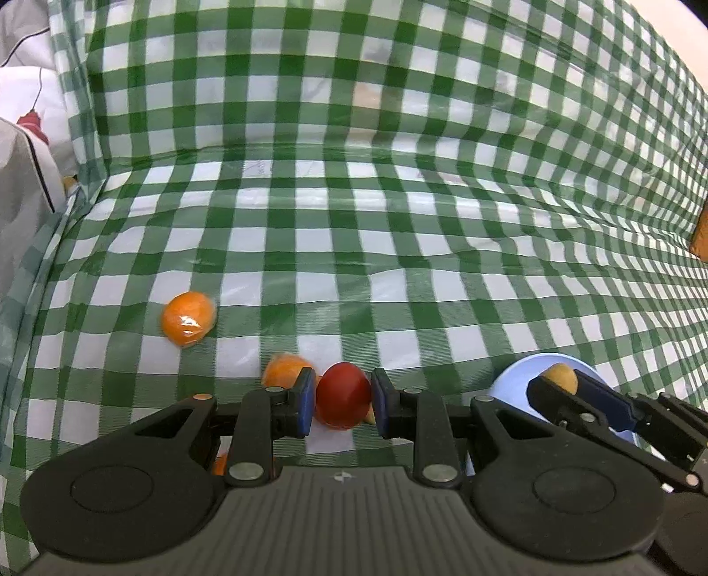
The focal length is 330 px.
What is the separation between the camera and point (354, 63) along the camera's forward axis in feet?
0.979

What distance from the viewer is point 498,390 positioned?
213 millimetres

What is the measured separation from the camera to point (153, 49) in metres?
0.232

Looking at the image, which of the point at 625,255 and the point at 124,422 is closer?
the point at 124,422

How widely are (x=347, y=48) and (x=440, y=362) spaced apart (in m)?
0.330

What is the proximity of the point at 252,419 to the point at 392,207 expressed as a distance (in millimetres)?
293

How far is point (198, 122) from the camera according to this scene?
0.311 m

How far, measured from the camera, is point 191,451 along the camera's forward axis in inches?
2.50

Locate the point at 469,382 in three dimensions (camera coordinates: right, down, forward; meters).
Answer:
(0.096, 0.068, 0.236)

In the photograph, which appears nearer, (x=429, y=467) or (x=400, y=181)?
(x=429, y=467)

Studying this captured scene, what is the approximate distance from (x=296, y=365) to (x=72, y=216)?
11.77 inches

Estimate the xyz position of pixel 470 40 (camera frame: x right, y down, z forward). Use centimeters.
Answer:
(15.0, -30.5, 28.5)

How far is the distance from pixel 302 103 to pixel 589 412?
37.8 centimetres

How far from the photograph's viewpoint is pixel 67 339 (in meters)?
0.188

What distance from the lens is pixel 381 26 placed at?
0.265 meters

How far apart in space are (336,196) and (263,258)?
11.1 cm

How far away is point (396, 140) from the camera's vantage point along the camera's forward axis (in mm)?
375

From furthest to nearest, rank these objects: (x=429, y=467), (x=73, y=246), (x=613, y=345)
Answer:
(x=613, y=345) → (x=73, y=246) → (x=429, y=467)

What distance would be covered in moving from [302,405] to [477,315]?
0.216m

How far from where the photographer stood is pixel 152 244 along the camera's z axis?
25.9 centimetres

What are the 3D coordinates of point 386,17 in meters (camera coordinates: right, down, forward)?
(0.044, -0.297, 0.257)

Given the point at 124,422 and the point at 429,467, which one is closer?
the point at 429,467

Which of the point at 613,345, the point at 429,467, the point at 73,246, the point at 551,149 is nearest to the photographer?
the point at 429,467
